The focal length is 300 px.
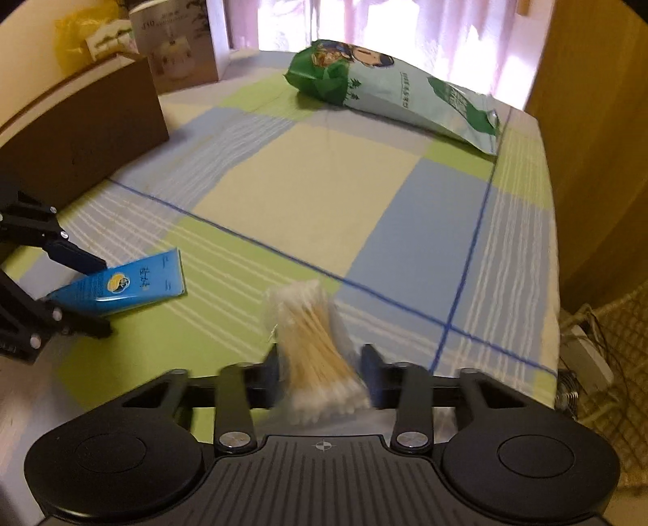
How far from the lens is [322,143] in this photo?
0.947ft

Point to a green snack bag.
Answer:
(388, 101)

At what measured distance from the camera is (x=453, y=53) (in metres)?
0.912

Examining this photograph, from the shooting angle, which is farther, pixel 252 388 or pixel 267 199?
pixel 267 199

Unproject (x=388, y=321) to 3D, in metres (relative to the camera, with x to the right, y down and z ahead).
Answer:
(0.040, 0.026, 0.184)

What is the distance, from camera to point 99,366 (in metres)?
0.160

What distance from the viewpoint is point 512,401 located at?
2.67 inches

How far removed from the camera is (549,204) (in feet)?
0.817

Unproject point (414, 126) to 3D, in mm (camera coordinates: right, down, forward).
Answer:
(106, -181, 313)

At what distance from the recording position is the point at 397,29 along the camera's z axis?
0.942 meters

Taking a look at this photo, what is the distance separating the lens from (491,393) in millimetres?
75

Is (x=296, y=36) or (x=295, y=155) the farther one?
(x=296, y=36)

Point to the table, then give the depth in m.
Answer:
(324,194), 0.246 m

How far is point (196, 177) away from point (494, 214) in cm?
28.2

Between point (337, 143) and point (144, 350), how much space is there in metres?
0.258

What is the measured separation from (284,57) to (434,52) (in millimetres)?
900

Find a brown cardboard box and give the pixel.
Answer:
[81, 134]

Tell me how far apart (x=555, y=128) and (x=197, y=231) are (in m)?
0.579

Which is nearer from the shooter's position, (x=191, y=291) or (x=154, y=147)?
(x=191, y=291)

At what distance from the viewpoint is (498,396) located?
2.86 inches
